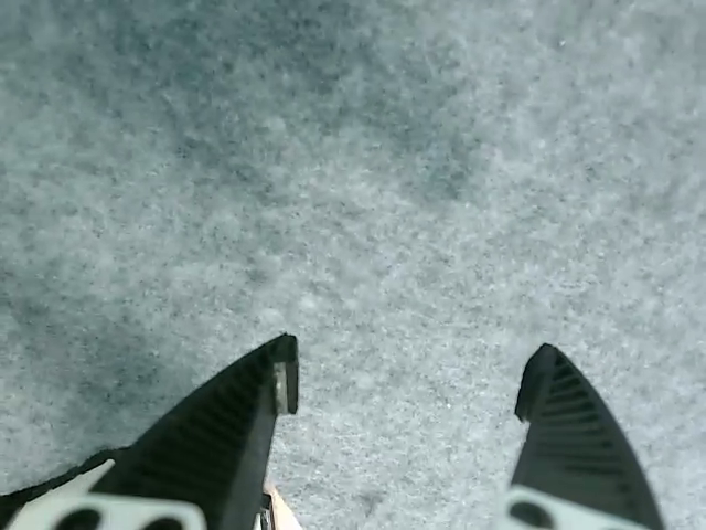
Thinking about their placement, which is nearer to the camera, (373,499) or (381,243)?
(381,243)

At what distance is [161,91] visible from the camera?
13.9cm

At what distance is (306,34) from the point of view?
13.3 centimetres

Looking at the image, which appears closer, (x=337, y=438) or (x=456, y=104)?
(x=456, y=104)

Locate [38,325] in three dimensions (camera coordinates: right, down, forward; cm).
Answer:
(-10.3, 2.2, 16.8)

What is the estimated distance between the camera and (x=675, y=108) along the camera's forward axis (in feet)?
0.463

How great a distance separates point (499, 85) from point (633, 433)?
5.57 inches

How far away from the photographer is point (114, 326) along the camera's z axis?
0.169m

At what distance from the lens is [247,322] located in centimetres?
16.9

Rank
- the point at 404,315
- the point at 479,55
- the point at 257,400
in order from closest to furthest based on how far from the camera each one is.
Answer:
1. the point at 257,400
2. the point at 479,55
3. the point at 404,315

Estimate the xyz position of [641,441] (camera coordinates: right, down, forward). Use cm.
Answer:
(11.3, 6.9, 19.2)

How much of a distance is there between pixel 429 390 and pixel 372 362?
0.080ft

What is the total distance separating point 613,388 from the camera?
7.16 inches

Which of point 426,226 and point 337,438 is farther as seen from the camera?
point 337,438

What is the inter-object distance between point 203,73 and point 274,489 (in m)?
0.155

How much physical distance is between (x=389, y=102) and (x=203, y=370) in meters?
0.110

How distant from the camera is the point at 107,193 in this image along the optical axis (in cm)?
15.1

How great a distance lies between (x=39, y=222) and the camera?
154mm

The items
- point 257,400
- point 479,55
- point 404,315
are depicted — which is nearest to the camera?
point 257,400

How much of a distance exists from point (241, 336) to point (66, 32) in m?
0.102

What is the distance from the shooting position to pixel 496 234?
0.157m

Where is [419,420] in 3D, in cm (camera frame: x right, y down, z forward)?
(2.8, 6.0, 18.7)

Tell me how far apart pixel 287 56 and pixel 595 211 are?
0.102 meters
